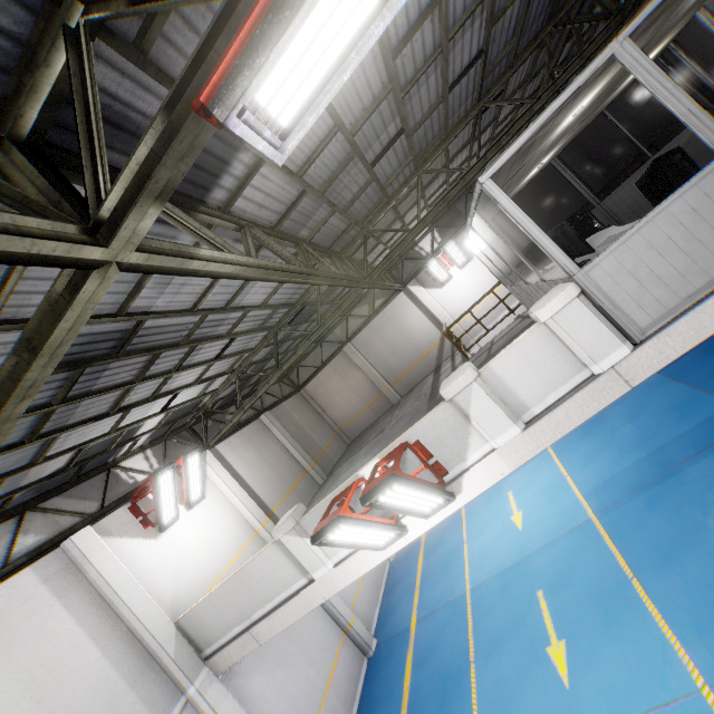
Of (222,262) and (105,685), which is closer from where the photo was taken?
(222,262)

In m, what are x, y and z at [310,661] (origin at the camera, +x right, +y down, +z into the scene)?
(-1.22, 8.03, 9.43)

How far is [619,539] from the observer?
7.68 metres

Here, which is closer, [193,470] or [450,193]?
[450,193]

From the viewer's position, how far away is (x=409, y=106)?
618cm

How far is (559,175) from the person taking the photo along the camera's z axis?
47.7 feet

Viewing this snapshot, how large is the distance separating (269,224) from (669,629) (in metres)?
9.20

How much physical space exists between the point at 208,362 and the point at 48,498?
4.34m

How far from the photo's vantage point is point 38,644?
20.3ft

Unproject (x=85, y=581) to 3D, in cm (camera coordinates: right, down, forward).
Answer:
(-550, 455, 723)

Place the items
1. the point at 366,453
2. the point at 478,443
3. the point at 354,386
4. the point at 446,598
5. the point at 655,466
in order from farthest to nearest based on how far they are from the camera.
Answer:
the point at 354,386
the point at 366,453
the point at 446,598
the point at 655,466
the point at 478,443

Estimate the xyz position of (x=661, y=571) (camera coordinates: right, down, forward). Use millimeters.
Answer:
(5565, 3931, 6535)

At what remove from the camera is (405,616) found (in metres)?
11.0

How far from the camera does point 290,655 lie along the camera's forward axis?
9156mm

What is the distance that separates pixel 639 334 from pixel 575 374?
89 centimetres

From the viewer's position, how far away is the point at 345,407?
18.6 meters

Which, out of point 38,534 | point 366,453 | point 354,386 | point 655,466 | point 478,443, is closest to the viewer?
point 478,443

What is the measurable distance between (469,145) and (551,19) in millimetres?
3285

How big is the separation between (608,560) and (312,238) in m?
9.13

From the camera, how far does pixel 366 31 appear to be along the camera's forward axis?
6.26ft

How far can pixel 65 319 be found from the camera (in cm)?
246

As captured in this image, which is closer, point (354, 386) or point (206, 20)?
point (206, 20)

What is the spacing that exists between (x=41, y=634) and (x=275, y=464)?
7.80m
